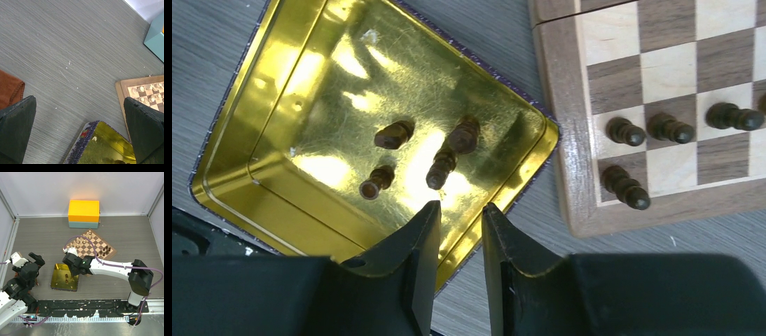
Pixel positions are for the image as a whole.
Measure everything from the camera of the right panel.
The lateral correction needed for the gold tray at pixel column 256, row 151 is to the left.
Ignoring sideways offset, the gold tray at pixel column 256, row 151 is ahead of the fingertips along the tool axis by 0.075 metres.
